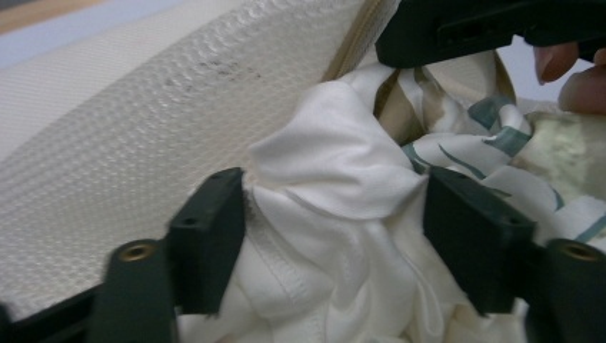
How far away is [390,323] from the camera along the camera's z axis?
87 millimetres

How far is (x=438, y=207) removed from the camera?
8.6cm

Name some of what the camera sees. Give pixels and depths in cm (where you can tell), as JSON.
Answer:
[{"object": "mesh bag", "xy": [143, 122]}, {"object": "white cloth", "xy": [336, 165], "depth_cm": 8.7}]

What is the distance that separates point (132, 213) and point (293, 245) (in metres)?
0.06

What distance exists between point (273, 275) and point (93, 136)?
7.4 cm

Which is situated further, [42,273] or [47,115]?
[47,115]

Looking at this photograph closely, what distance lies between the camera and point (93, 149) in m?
0.10

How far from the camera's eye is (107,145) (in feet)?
0.33

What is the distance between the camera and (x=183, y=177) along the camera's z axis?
110 millimetres

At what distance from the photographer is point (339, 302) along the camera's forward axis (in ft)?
0.29

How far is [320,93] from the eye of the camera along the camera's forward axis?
0.09 m

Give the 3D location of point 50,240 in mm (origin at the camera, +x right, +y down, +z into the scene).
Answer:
(-90, 25, 110)

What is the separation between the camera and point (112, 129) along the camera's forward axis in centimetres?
10.0

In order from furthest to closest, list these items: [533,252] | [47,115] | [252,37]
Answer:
[47,115] > [252,37] > [533,252]

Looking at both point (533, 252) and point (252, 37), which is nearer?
point (533, 252)

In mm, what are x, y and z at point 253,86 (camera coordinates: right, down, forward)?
(-16, -27, 98)

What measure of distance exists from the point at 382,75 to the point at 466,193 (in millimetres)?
44
